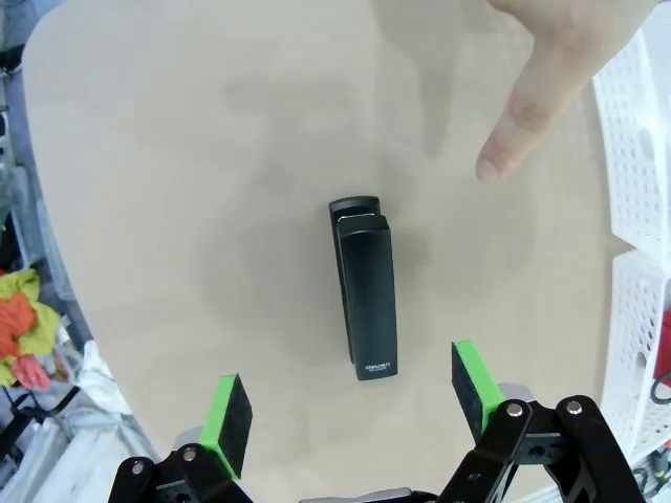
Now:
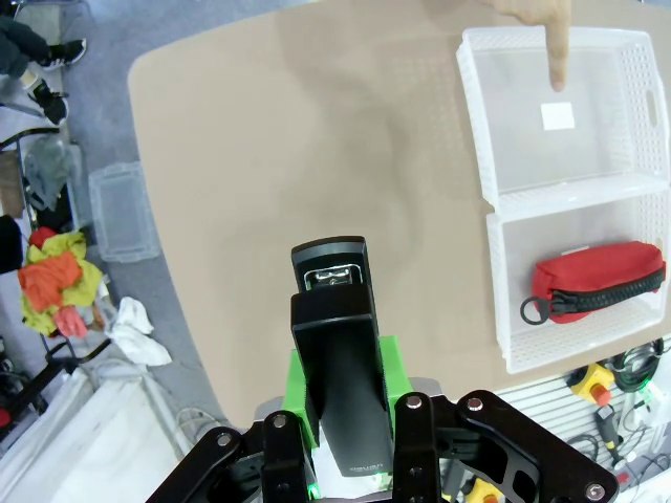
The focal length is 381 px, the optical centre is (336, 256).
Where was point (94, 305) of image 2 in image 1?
[55, 353]
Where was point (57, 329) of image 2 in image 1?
[17, 381]
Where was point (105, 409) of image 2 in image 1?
[80, 467]
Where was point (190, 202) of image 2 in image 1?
[129, 267]
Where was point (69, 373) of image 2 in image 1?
[39, 423]
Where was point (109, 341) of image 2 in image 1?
[77, 389]
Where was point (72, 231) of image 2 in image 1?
[23, 268]
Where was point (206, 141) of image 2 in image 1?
[147, 153]
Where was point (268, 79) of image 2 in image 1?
[264, 28]
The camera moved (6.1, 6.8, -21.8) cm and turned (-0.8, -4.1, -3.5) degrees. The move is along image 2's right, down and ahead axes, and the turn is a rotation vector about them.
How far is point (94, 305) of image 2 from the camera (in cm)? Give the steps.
Same point in image 1: (55, 353)
Lens distortion: too large to triangulate
Depth: about 138.9 cm
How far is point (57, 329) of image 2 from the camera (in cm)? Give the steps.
Same point in image 1: (17, 381)
Lens distortion: too large to triangulate
Depth: about 137.1 cm
